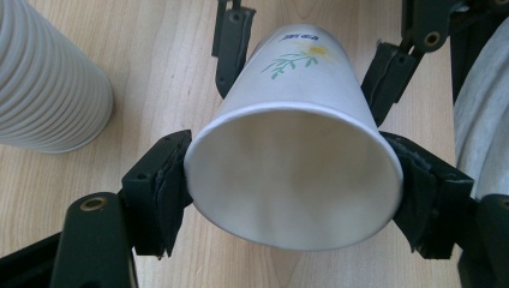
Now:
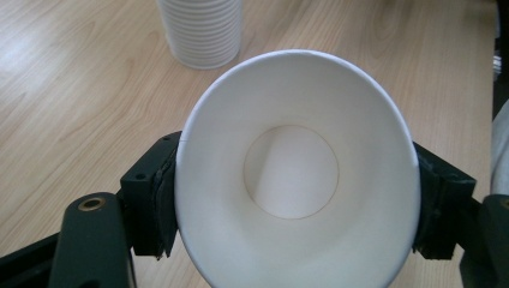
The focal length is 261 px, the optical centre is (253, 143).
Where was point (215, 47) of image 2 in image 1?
[66, 131]
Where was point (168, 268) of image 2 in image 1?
out of view
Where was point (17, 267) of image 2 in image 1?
on the gripper
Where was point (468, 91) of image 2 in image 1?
[424, 63]
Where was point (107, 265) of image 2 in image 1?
on the gripper
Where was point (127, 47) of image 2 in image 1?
out of view
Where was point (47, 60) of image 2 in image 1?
out of view
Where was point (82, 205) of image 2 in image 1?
on the gripper
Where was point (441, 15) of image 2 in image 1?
out of view
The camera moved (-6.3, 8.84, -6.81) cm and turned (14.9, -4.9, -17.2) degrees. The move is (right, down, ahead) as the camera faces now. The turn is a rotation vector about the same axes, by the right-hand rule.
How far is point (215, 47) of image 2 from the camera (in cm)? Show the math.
Match in image 1: (66, 131)
Lens distortion: small
With the camera's turn undone = (66, 131) rotated by (-14.9, 4.9, 17.2) degrees = (100, 148)
Parallax in x = 100 - 215 = -115 px
Pixels from centre = 100 - 253 = -153 px
Depth = (focal length * move right - pixels from centre * move ahead) / parallax = (261 * (-6.3) - (-153) * (-6.81)) / (-115) = (-1644.3 - 1041.93) / (-115) = -2686.23 / (-115) = 23.4 cm
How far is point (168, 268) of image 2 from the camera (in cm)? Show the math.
Match in image 1: out of view, so can't triangulate
Depth by eye ~ 18.0 cm
